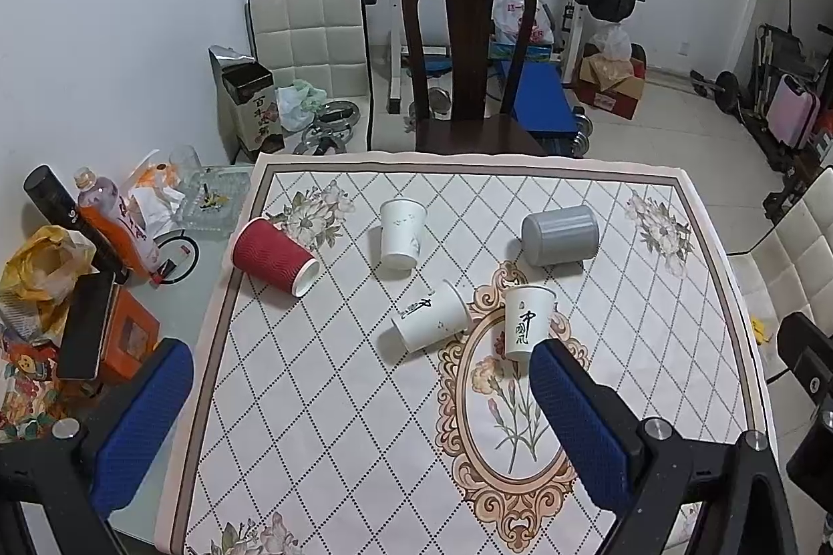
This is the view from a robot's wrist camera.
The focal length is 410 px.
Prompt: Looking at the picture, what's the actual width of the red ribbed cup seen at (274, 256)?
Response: about 7.4cm

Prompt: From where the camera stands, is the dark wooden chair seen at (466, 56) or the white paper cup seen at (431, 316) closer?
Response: the white paper cup

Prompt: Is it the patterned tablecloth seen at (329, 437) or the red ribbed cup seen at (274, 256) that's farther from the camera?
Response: the red ribbed cup

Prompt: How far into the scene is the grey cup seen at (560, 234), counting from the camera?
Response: about 53.1cm

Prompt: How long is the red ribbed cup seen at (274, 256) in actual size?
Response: about 12.7cm

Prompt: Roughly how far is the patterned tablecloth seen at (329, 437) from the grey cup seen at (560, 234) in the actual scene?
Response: about 41.2cm

